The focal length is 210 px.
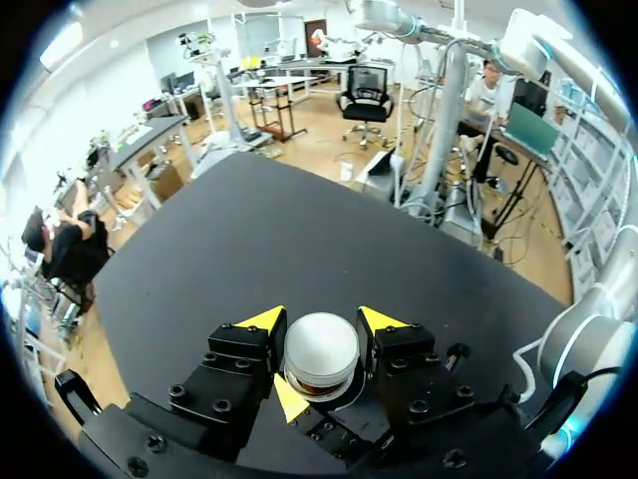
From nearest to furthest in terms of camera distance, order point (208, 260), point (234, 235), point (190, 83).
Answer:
point (208, 260) < point (234, 235) < point (190, 83)

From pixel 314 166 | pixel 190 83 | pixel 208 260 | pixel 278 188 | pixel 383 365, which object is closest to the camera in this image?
pixel 383 365

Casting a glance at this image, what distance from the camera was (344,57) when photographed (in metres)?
2.862

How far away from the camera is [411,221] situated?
0.411 meters

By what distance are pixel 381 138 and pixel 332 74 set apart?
396.9cm

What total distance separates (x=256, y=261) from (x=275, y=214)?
11.9 cm

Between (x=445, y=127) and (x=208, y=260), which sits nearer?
(x=208, y=260)

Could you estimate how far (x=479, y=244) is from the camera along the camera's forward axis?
0.889m

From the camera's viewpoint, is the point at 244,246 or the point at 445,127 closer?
the point at 244,246

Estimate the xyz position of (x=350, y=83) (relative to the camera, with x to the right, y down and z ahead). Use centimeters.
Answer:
(31.2, -175.0, 196.7)

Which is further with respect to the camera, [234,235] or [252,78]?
[252,78]

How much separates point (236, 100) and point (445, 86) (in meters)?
4.287

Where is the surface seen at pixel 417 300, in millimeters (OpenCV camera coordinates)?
(153, 108, 306)

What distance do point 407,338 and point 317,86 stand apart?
17.582ft

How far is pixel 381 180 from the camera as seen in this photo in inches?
46.28

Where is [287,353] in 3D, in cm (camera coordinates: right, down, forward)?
(-1.6, 5.4, 8.3)

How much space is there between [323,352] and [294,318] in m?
0.237

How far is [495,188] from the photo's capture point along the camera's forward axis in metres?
1.578

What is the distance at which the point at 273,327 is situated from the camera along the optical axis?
0.088 metres

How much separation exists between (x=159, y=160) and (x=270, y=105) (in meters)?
2.012

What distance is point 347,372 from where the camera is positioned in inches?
3.18

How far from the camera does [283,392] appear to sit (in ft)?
0.331

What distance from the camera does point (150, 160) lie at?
2.086m
